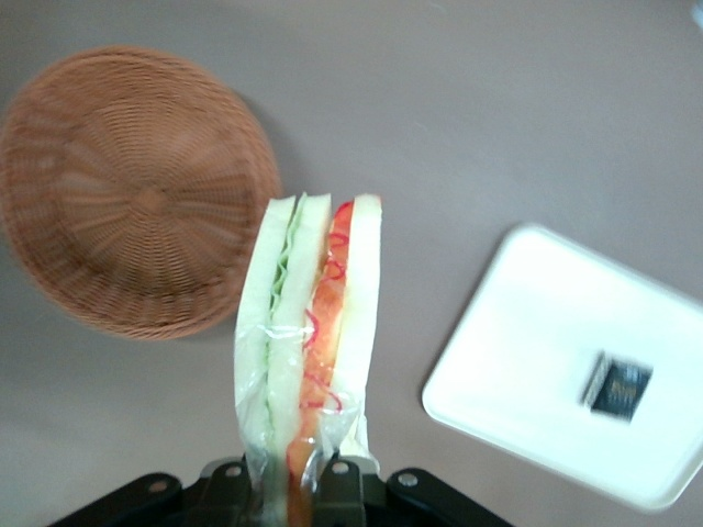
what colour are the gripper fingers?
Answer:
black
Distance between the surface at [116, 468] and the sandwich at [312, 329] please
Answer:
Approx. 0.564 meters
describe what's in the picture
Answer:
A gripper is holding a wrapped sandwich over a grey surface, with a round wicker basket on the left and a white tray with a small dark item on it on the right.
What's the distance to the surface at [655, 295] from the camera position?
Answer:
Approx. 0.511 meters
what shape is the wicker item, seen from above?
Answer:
It's round, like a shallow bowl.
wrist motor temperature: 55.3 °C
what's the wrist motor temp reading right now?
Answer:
55.3 °C
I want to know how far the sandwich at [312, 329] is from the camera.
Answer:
Approx. 0.135 meters
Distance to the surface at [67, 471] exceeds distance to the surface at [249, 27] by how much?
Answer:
Approx. 0.101 meters
